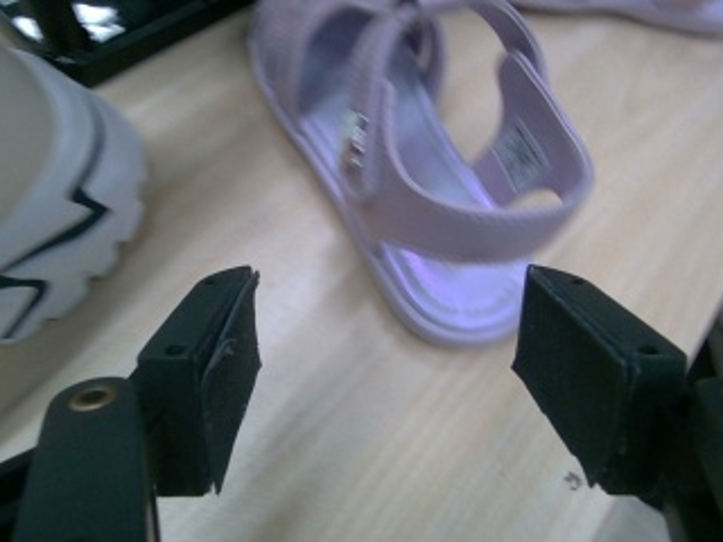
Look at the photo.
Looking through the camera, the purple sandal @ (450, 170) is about 7.7 inches away.
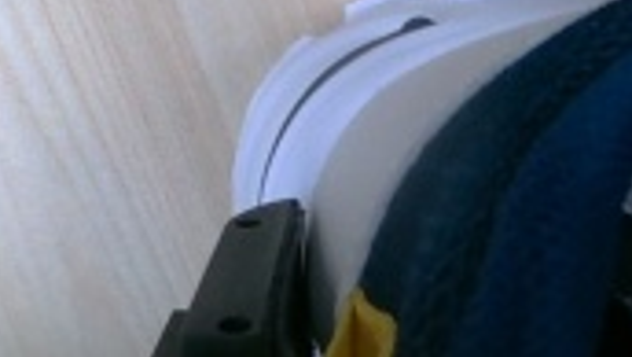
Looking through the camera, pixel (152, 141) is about 6.1 inches away.
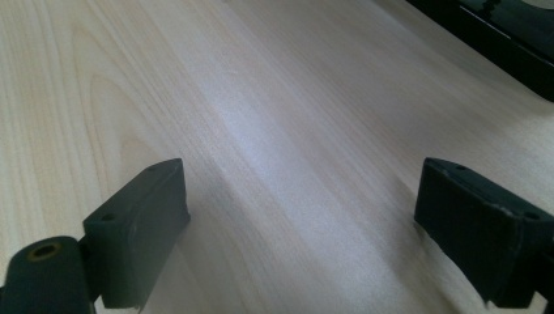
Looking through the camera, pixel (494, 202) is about 2.5 inches away.
